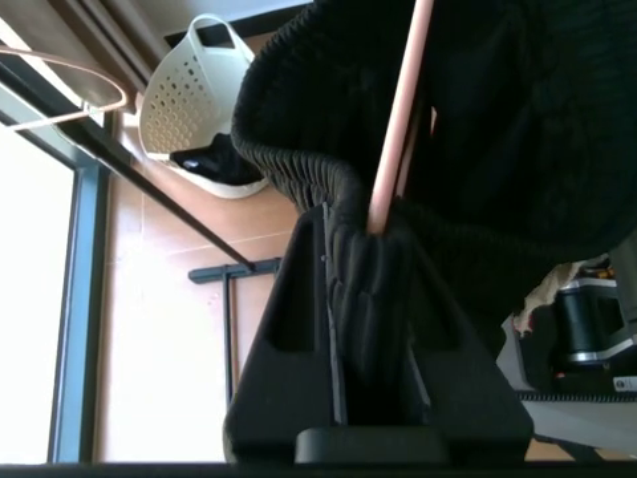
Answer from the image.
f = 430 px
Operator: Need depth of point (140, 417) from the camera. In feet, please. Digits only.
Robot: 4.1
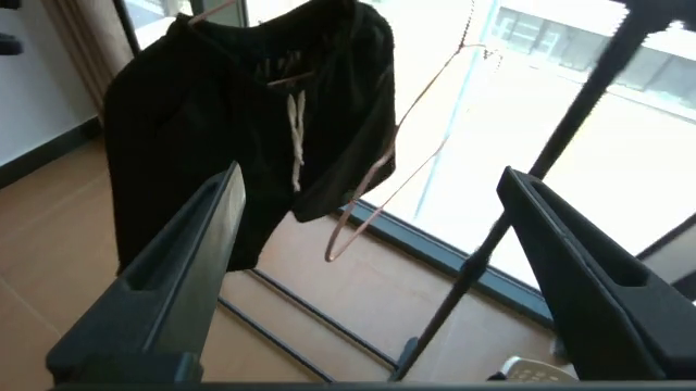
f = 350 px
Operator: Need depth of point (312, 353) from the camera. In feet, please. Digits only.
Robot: 3.8
